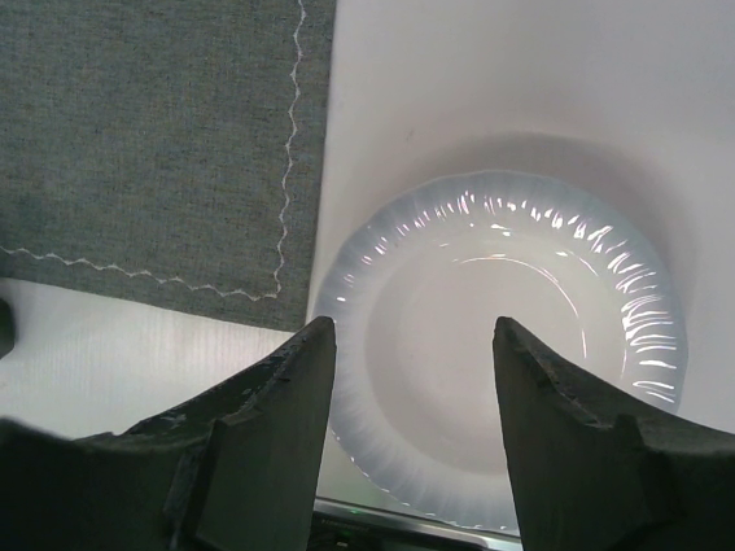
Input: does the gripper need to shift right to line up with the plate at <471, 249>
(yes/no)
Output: Yes
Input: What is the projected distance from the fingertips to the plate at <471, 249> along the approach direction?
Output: Approx. 11.3 centimeters
